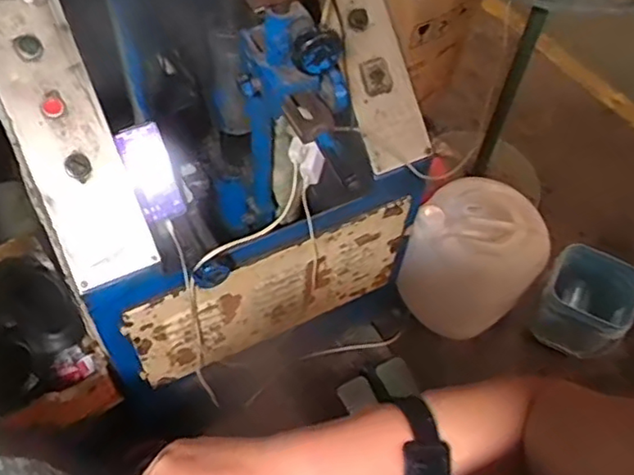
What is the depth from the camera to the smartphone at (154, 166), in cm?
99.9
